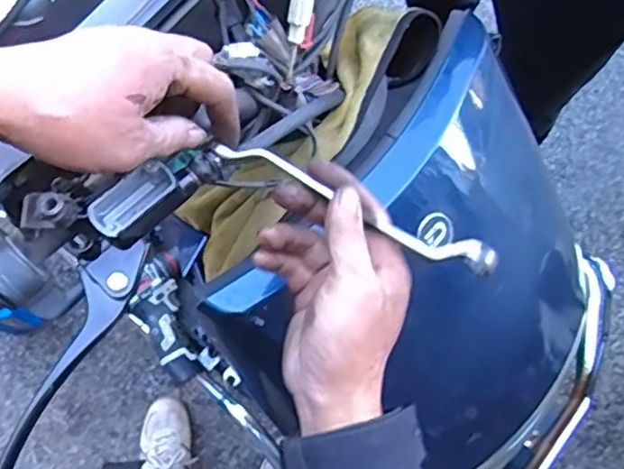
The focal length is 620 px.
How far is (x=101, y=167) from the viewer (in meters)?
0.302

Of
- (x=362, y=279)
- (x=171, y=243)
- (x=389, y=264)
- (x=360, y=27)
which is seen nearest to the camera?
(x=362, y=279)

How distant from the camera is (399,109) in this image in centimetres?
51.9

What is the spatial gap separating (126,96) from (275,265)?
135mm

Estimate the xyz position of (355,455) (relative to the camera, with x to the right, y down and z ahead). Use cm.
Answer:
(2.3, 11.6, 32.8)

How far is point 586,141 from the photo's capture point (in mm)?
1572

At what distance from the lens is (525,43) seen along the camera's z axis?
1.089 metres

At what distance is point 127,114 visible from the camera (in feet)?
0.971

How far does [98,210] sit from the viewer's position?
0.357m

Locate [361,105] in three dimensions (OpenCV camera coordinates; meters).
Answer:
(0.037, -0.098, 0.471)

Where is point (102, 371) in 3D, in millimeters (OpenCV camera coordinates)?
(-463, 302, 1376)

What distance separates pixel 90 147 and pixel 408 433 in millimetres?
228

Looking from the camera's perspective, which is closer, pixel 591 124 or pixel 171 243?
pixel 171 243

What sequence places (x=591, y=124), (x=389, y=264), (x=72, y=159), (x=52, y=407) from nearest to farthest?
1. (x=72, y=159)
2. (x=389, y=264)
3. (x=52, y=407)
4. (x=591, y=124)

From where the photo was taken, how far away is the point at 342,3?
0.465m

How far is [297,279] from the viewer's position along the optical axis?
399mm

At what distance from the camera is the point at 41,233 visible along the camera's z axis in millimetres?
352

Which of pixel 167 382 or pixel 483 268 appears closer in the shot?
pixel 483 268

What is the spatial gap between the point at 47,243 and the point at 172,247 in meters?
0.654

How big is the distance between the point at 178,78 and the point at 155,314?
70.7 cm

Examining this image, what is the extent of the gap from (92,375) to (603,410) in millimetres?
1142

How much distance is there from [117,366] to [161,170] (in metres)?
1.123

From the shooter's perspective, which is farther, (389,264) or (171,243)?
(171,243)
